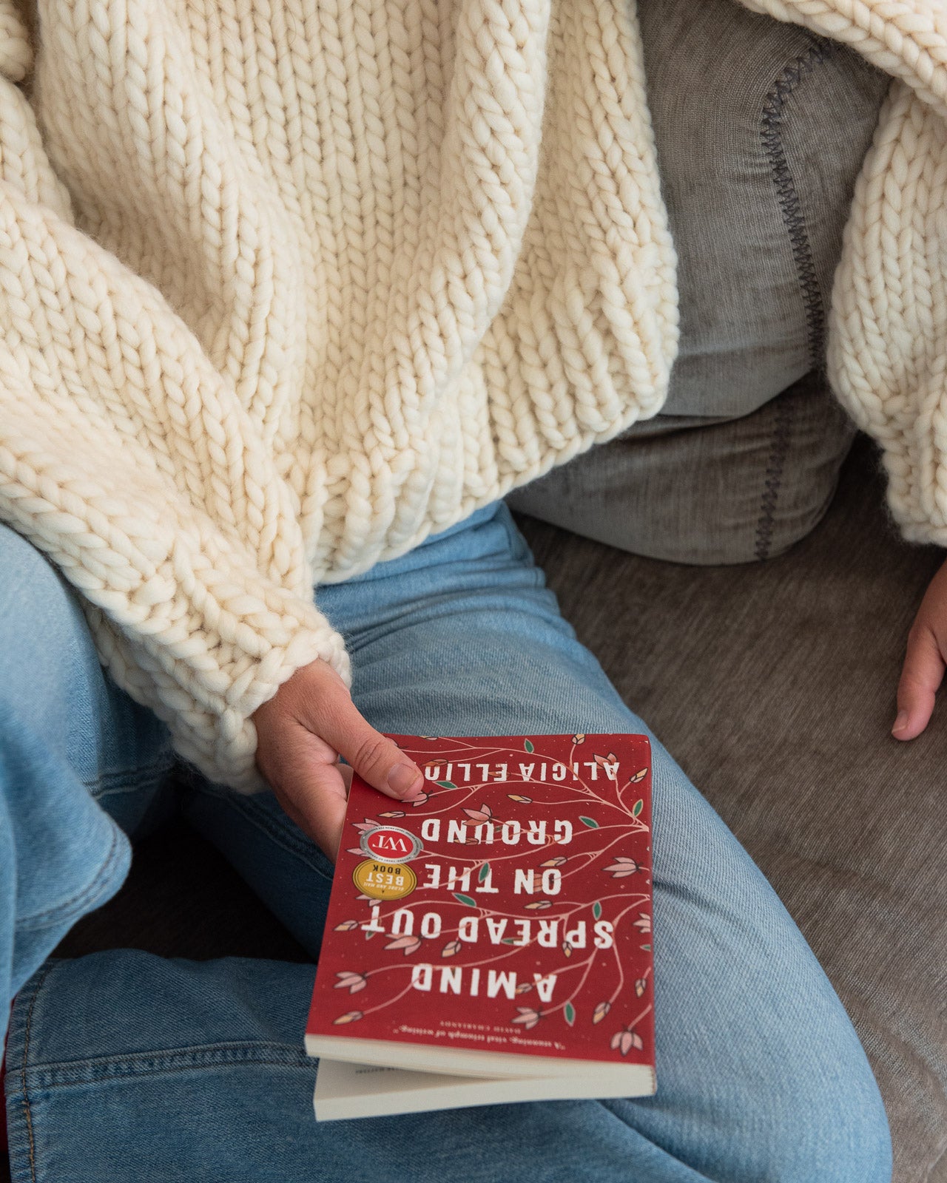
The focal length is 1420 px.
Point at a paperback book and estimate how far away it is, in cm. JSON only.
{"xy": [490, 930], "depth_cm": 59.9}
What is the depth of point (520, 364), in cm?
76.6
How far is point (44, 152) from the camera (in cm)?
71.0
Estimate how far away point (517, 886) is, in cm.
61.3
